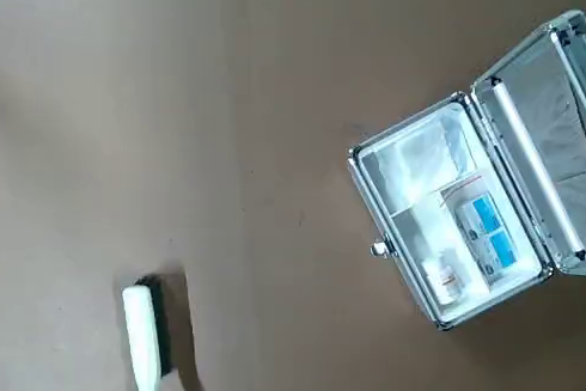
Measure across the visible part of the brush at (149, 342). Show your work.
True size ≈ 5.5 cm
Endpoints: (130, 345), (167, 340)
Size in pixels = √((167 - 130)² + (345 - 340)²) = 37 px
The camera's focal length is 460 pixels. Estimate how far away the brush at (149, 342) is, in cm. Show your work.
Depth = focal length × true size / size in pixels = 460 × 5.5 / 37 = 68.4 cm
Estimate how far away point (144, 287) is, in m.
0.637
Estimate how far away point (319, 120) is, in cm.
66.5
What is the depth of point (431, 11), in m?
0.655
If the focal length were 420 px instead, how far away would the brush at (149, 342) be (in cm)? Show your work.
Depth = focal length × true size / size in pixels = 420 × 5.5 / 37 = 62.4 cm
